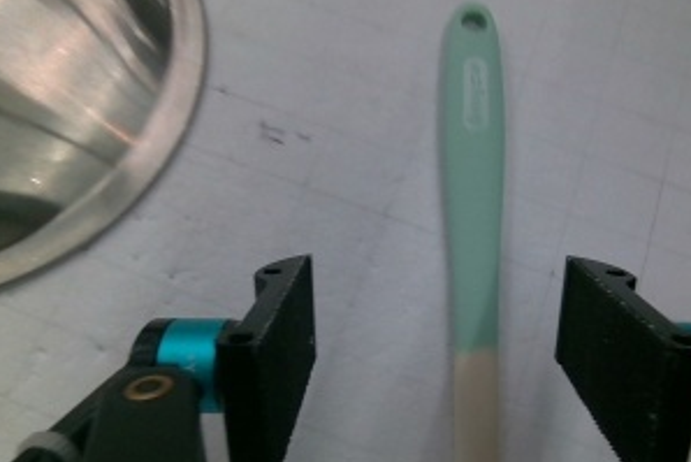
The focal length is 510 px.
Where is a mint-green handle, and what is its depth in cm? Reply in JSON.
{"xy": [474, 117], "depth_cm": 14.6}
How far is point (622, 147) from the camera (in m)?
0.15
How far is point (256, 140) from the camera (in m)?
0.14
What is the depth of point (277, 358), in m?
0.08
